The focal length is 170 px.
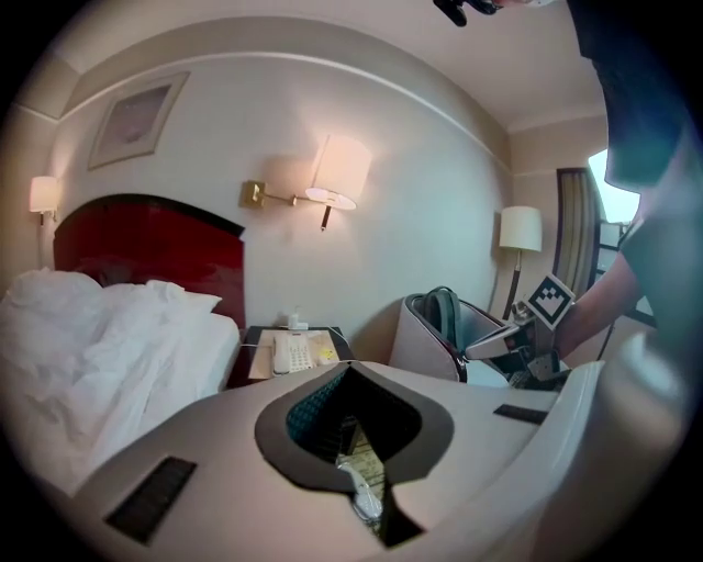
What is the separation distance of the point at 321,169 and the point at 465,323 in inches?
54.09

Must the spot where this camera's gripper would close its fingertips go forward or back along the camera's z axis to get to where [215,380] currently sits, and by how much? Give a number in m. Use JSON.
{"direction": "forward", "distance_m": 0.310}

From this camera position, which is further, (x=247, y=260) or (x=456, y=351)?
(x=247, y=260)

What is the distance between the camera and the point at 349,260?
37.13 inches

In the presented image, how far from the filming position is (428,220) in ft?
3.470

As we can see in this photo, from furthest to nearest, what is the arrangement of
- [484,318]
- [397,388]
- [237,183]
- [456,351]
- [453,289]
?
[453,289]
[484,318]
[237,183]
[456,351]
[397,388]

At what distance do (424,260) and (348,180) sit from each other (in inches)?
30.72

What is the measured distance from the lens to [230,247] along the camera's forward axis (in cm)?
71.8

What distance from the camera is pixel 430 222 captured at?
106.4 cm

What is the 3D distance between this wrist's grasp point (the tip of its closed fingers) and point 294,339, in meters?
0.672

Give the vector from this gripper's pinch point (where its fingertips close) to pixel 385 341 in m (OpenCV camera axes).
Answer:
(0.269, 0.428, 1.054)

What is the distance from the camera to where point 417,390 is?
0.064 metres

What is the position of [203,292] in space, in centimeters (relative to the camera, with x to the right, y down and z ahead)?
(-74.5, 8.2, 70.7)

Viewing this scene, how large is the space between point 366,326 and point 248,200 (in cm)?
100.3

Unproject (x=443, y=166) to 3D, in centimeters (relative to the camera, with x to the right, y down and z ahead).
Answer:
(71.6, -82.8, 101.1)

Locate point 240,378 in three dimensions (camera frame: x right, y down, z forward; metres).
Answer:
(-0.384, 0.365, 0.483)

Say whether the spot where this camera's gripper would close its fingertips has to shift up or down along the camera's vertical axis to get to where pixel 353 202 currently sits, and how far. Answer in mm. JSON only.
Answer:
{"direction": "up", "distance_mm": 374}

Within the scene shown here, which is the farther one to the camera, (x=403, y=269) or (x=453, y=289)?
(x=453, y=289)

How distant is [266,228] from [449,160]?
1395 millimetres

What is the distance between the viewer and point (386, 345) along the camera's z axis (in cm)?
117.5

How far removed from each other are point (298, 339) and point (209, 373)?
14.86 inches

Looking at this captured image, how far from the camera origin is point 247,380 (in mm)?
482

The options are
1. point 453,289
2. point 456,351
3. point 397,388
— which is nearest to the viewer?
point 397,388

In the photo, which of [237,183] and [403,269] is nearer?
[237,183]

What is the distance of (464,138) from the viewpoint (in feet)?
3.370

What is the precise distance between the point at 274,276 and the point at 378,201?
72.0cm

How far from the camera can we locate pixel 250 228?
0.745 metres
